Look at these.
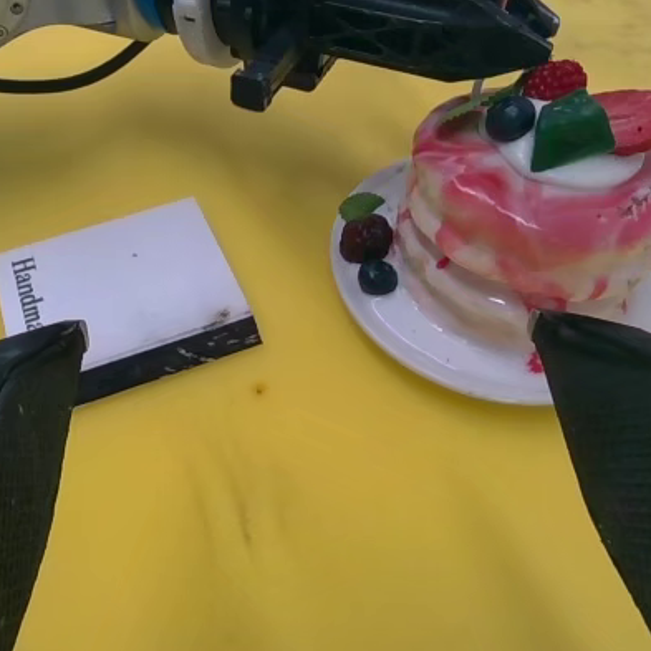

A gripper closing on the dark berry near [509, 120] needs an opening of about 0.015 m.
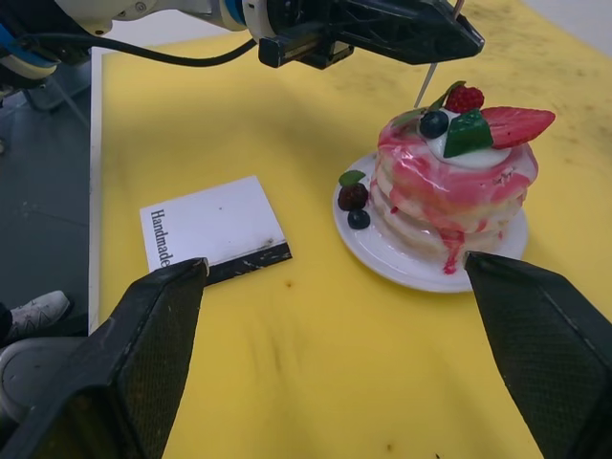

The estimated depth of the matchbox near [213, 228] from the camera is 0.245 m.
